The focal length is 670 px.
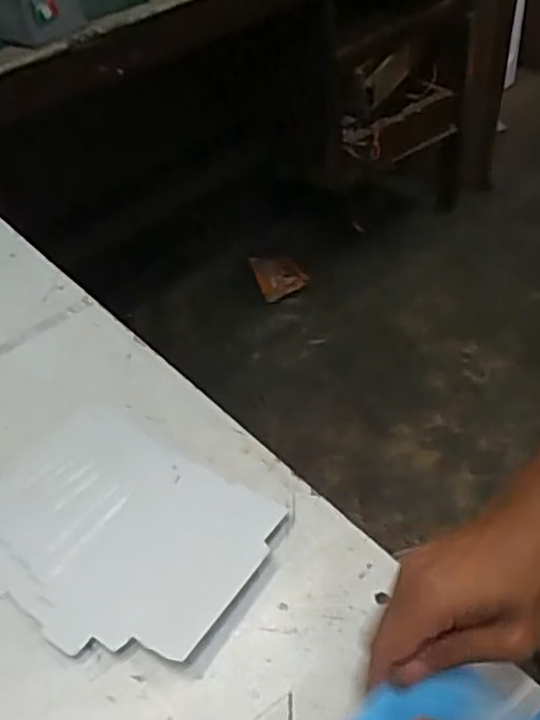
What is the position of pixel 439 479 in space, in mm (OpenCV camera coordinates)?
(321, 227, 1235)

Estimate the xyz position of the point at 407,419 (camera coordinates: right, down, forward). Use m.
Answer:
(0.293, 0.127, 1.394)

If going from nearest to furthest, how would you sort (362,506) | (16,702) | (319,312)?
(16,702)
(362,506)
(319,312)

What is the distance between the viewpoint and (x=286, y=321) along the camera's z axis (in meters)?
1.60

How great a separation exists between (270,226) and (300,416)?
0.47 m

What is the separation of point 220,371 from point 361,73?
26.60 inches

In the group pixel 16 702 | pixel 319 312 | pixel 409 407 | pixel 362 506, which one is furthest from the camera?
pixel 319 312

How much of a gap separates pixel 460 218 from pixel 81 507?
146.6 cm

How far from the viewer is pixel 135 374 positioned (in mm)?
617

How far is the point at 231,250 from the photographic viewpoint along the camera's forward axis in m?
1.66

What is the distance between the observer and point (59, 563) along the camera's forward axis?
1.597 ft

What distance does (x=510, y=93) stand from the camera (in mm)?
2028

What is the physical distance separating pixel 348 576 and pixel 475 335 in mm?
1184

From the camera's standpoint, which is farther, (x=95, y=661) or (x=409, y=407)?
(x=409, y=407)

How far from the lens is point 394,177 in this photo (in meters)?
1.59

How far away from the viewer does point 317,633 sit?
1.405ft

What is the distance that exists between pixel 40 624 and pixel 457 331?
1251 mm

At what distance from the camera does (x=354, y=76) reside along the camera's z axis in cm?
136.8

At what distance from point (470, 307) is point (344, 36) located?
2.100ft

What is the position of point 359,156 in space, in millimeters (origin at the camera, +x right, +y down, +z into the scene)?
(199, -440, 1489)

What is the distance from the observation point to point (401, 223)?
1.70m

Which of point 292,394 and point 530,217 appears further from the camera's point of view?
point 530,217

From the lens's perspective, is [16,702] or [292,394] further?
[292,394]
